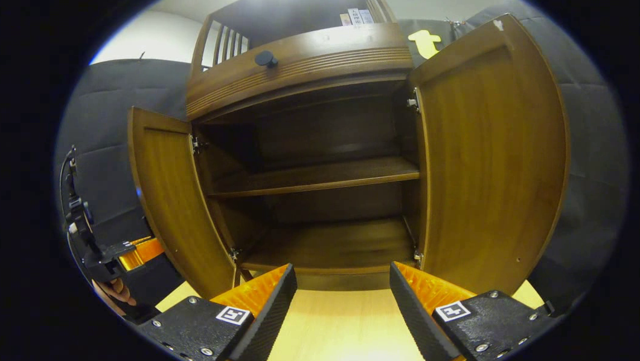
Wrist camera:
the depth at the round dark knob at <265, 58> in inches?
12.0 inches
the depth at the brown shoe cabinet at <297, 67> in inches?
13.0 inches
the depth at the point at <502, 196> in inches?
4.9 inches
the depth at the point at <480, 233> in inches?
6.5 inches
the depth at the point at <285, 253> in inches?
24.2 inches
